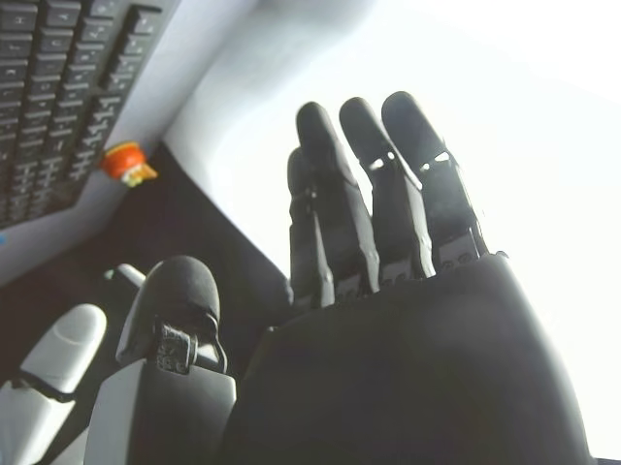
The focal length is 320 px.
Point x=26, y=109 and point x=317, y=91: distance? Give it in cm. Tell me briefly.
The distance from point x=26, y=109 to point x=317, y=91 is 29.0 cm.
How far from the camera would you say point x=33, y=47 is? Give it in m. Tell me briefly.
Along the camera's viewing axis, point x=33, y=47 is 0.169 m out.
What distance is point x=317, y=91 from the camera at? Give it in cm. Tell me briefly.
Point x=317, y=91 sits 40.3 cm from the camera.
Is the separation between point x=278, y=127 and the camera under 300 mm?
Nope.
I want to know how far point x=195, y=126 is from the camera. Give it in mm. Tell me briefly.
Point x=195, y=126 has a depth from the camera of 465 mm.
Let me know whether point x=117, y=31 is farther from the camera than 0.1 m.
Yep.
